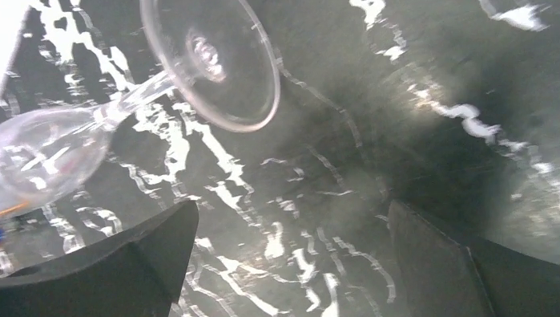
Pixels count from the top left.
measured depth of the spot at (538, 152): 12.4cm
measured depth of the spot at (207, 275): 21.6cm
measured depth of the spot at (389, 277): 16.1cm
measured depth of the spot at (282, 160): 17.5cm
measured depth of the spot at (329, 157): 16.3cm
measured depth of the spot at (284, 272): 18.8cm
